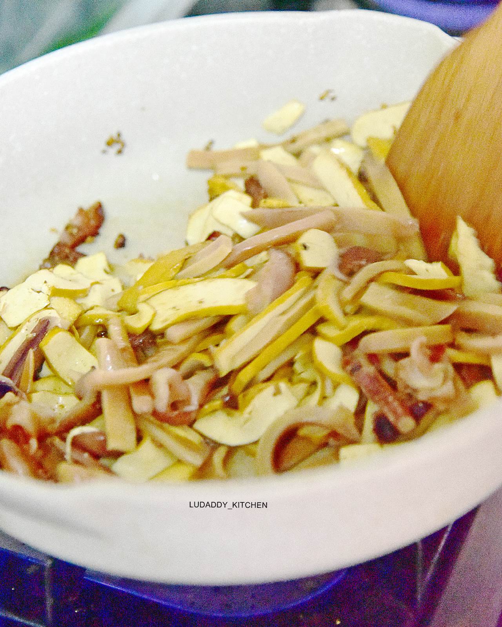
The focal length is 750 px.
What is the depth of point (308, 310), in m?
0.336
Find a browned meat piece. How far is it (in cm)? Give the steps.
Position in the image: (379, 391)
Opposite edges: (348, 354), (411, 429)
Apparent size = √((411 − 348)² + (429 − 354)²) = 98 px
Physical size ≈ 4.0 cm
Distance = focal length × physical size ÷ apparent size = 750 × 4.0 ÷ 98 = 30.6 cm
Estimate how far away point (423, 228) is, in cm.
39.2
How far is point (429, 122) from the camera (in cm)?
38.4
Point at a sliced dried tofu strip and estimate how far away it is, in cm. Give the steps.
Position in the image: (406, 305)
Opposite edges: (362, 295), (452, 313)
Apparent size = √((452 − 362)² + (313 − 295)²) = 92 px
Physical size ≈ 4.0 cm
Distance = focal length × physical size ÷ apparent size = 750 × 4.0 ÷ 92 = 32.6 cm
